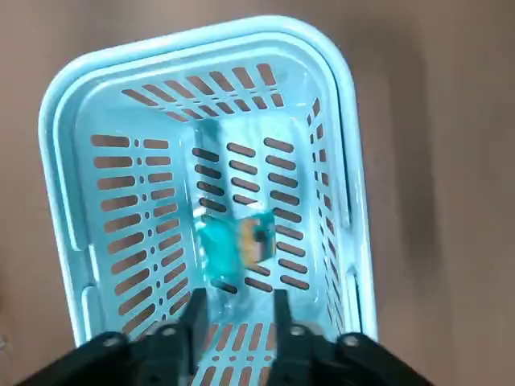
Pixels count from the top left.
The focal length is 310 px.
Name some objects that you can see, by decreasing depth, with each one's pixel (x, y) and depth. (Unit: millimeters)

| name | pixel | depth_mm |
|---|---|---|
| teal packaged item | [229, 247] | 390 |
| light blue plastic basket | [138, 141] | 331 |

